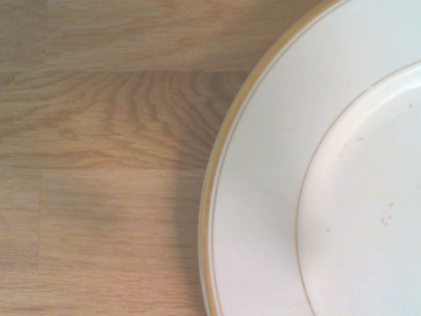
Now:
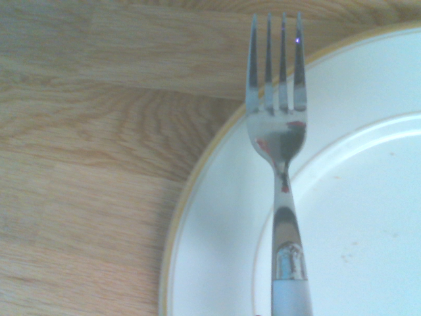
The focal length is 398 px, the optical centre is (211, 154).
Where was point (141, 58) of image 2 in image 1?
[117, 37]
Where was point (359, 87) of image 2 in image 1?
[373, 38]
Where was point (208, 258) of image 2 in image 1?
[245, 246]
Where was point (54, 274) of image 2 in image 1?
[68, 295]
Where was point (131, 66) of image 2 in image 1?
[107, 47]
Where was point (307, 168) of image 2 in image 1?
[330, 133]
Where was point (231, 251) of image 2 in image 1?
[267, 234]
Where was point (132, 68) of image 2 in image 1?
[110, 50]
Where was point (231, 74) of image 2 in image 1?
[225, 42]
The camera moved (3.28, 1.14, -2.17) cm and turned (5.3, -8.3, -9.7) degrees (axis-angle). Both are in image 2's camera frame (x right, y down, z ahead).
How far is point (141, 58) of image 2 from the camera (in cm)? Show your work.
In image 1: (117, 37)
Lens distortion: small
With the camera's turn undone = (117, 37) rotated by (-5.3, 8.3, 9.7) degrees = (194, 69)
Disparity in x = 194 - 141 = 53 px
Pixels from centre = 194 - 211 = -17 px
Depth = (focal length * move right - pixels from centre * move ahead) / disparity = (398 * 3.28 - (-17) * (-2.17)) / 53 = (1305.44 - 36.89) / 53 = 1268.55 / 53 = 23.9 cm
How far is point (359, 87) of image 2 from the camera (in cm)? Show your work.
In image 1: (373, 38)
Lens distortion: small
With the camera's turn undone = (373, 38) rotated by (-5.3, 8.3, 9.7) degrees = (456, 105)
Disparity in x = 456 - 359 = 97 px
Pixels from centre = 456 - 211 = 245 px
Depth = (focal length * move right - pixels from centre * move ahead) / disparity = (398 * 3.28 - 245 * (-2.17)) / 97 = (1305.44 - (-531.65)) / 97 = 1837.09 / 97 = 18.9 cm
